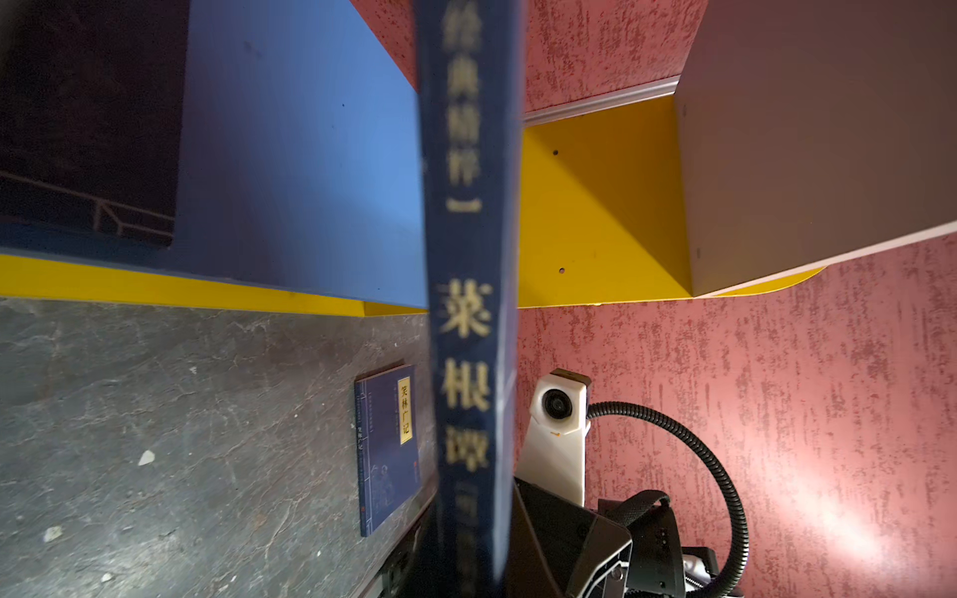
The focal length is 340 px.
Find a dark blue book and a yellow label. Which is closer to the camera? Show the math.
Dark blue book: at (390, 480), depth ≈ 48.2 cm
Yellow label: at (406, 380), depth ≈ 54.1 cm
Compare the depths: 48.2 < 54.1
Answer: dark blue book
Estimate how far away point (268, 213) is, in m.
0.171
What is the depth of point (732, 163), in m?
0.231
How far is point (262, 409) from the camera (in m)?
0.315
